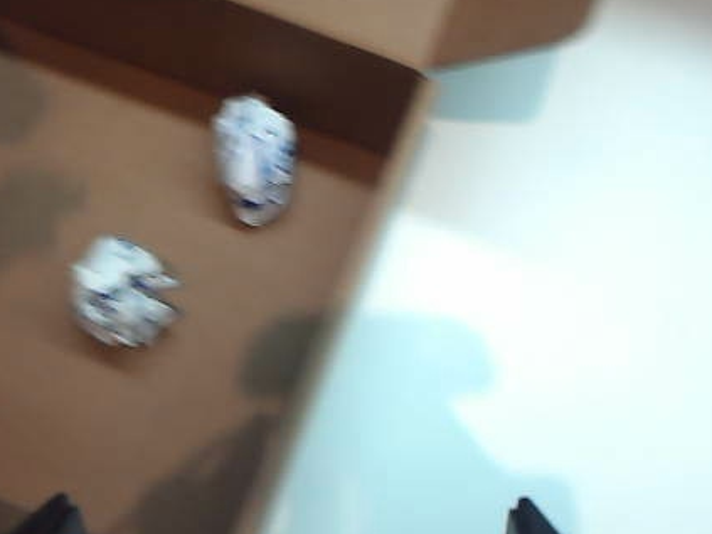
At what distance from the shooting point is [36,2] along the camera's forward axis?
0.303 metres

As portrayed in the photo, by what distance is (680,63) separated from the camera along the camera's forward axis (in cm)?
34.4

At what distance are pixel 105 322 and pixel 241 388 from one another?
0.053 meters

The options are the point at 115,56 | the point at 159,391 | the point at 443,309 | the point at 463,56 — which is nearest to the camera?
the point at 463,56

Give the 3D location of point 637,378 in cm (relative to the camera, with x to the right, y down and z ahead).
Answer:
(10.7, 4.2, 29.3)

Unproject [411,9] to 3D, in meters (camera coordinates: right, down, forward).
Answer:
(0.020, -0.091, 0.265)

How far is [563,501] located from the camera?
0.276 m

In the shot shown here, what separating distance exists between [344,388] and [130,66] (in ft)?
0.528

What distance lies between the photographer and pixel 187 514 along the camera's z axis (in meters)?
0.263

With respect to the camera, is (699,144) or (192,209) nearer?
(192,209)

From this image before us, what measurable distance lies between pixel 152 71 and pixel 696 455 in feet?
0.856

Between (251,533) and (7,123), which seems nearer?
(251,533)

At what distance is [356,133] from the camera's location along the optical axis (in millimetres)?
308

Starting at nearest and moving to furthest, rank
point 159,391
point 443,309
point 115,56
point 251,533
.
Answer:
point 251,533 → point 159,391 → point 443,309 → point 115,56

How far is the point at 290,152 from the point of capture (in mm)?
311

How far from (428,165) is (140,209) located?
0.117 meters

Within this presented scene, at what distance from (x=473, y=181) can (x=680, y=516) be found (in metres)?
0.146

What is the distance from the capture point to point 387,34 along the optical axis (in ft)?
0.864

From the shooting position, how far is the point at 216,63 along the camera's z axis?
29.8 cm

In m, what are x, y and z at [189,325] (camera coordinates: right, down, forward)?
(-0.061, 0.022, 0.284)

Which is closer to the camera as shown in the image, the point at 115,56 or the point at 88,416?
the point at 88,416

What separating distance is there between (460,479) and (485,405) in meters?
0.028

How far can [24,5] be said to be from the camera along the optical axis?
12.15 inches
